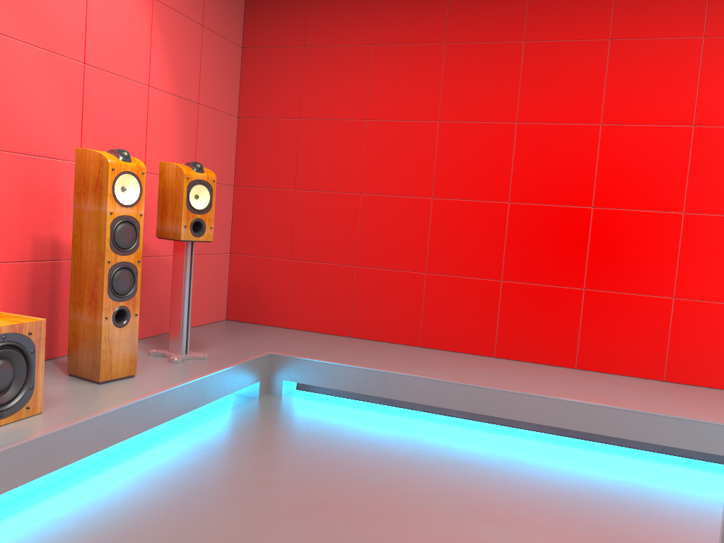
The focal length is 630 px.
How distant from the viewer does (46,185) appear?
3030 mm

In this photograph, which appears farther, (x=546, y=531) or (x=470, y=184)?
(x=470, y=184)

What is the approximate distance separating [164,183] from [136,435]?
130 cm

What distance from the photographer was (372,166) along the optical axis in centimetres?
426

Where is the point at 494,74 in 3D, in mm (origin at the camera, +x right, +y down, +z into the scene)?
(839, -1246, 3967)

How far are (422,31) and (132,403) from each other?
293cm

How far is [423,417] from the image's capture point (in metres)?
3.50

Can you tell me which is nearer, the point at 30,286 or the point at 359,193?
the point at 30,286

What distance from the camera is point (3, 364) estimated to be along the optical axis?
218 centimetres

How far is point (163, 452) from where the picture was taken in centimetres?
272

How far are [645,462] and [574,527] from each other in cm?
94

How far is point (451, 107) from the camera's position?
4.07 metres

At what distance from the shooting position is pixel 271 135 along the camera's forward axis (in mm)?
4509

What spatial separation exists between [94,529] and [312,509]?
733 millimetres

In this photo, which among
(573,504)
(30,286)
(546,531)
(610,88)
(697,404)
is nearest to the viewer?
(546,531)

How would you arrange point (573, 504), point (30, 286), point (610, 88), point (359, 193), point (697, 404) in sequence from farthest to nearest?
1. point (359, 193)
2. point (610, 88)
3. point (697, 404)
4. point (30, 286)
5. point (573, 504)

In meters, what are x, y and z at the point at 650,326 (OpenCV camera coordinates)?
(1.72, 0.33, 3.74)

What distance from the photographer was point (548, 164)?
153 inches

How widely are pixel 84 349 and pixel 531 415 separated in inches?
86.1

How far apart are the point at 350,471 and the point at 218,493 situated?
1.89ft

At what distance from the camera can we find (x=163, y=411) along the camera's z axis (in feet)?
9.12

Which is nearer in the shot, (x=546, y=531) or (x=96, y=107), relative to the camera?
(x=546, y=531)

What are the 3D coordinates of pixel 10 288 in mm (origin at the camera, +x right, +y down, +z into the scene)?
(-1623, 80, 2900)
